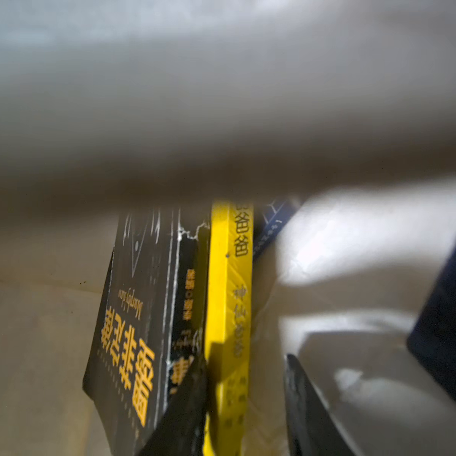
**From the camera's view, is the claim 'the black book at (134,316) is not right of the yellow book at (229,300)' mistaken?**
no

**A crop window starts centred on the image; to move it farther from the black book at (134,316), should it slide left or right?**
right

